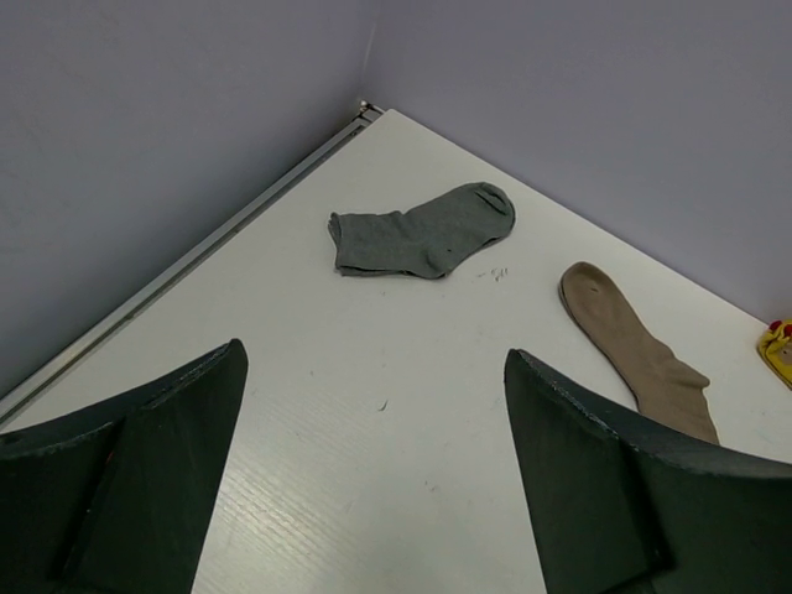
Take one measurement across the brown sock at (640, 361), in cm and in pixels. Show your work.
True span ~ 22.6 cm
Endpoints: (561, 279), (718, 442)
Span in the image = sqrt((718 - 561)**2 + (442 - 279)**2) = 226 px
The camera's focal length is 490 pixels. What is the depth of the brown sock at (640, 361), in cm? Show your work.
Distance = focal length * true span / span in the image = 490 * 22.6 / 226 = 49.0 cm
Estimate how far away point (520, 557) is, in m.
0.38
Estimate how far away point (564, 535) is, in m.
0.10
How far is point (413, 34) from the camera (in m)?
0.60
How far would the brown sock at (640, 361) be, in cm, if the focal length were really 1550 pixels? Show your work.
Distance = focal length * true span / span in the image = 1550 * 22.6 / 226 = 155.0 cm
